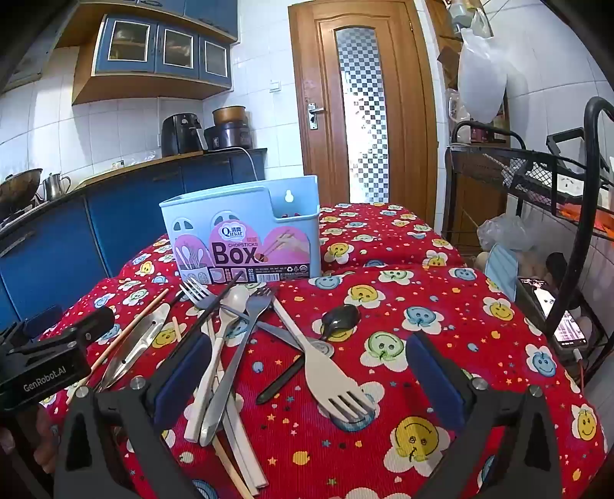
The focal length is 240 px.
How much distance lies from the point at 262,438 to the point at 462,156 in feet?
1.73

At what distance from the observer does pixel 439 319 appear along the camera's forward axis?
0.573 ft

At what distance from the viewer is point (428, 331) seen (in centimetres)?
16.5

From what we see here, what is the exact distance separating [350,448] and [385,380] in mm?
51

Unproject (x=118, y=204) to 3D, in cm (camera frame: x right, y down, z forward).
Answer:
(-64.3, -21.0, 58.7)

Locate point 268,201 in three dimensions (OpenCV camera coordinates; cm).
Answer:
(-4.0, -6.5, 22.7)

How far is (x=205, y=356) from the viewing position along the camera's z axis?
86 mm

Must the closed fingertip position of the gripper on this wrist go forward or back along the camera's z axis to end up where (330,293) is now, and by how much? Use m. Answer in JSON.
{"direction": "forward", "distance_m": 0.101}

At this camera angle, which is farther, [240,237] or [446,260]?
[446,260]

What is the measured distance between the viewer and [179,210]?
0.777 feet

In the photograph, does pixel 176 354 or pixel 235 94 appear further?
pixel 235 94

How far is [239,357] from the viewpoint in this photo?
15.5 centimetres

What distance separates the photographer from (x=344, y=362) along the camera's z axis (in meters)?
0.15

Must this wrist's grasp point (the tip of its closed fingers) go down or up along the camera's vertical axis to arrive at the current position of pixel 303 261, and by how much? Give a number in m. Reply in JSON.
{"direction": "up", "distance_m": 0.042}

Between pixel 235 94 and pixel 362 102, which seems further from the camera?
pixel 235 94

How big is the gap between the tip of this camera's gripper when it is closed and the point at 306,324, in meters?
0.06

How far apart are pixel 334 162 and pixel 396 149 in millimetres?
399

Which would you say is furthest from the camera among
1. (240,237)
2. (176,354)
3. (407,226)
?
(407,226)

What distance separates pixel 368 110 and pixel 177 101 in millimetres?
1303

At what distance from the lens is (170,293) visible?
0.843 feet

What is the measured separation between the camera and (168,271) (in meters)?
0.34

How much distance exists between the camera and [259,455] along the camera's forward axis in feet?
0.31

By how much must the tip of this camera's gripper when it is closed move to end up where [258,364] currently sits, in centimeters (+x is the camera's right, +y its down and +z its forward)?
(-3.7, 3.4, 2.7)

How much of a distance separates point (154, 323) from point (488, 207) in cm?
88.2

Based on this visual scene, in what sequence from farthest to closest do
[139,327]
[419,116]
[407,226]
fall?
1. [419,116]
2. [407,226]
3. [139,327]

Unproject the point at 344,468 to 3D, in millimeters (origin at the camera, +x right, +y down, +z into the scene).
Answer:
(18, 100, 84)

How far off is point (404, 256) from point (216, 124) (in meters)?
1.52
